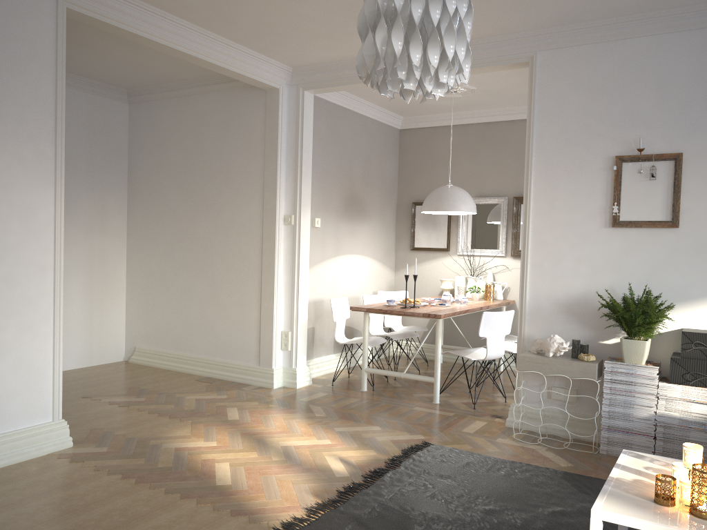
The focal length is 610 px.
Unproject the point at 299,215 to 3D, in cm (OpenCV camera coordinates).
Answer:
(-48, -52, 539)

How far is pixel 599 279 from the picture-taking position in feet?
13.5

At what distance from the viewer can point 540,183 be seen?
4295 mm

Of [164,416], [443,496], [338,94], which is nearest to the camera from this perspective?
[443,496]

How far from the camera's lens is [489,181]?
667 centimetres

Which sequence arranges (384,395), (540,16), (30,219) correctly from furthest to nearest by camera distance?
1. (384,395)
2. (540,16)
3. (30,219)

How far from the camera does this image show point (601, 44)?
4.07 meters

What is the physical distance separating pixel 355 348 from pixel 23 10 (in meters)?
4.36

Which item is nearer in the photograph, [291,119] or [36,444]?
[36,444]

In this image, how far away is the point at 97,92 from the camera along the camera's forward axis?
19.6ft

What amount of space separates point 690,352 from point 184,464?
9.96 feet

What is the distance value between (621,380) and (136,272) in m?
4.69

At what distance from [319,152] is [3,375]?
341 centimetres

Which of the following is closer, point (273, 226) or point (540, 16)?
point (540, 16)

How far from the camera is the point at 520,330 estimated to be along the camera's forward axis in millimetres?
4391

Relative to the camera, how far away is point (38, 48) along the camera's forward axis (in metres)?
3.45

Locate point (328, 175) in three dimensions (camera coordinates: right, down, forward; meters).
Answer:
(-0.24, -0.97, 6.00)

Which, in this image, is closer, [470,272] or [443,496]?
[443,496]

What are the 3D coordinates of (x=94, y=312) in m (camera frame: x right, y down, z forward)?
(-2.58, 0.38, 6.10)

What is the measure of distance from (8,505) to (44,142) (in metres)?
1.95

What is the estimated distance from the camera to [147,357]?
6207 mm

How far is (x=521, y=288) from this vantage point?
4388 millimetres

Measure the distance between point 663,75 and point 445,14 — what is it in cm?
274
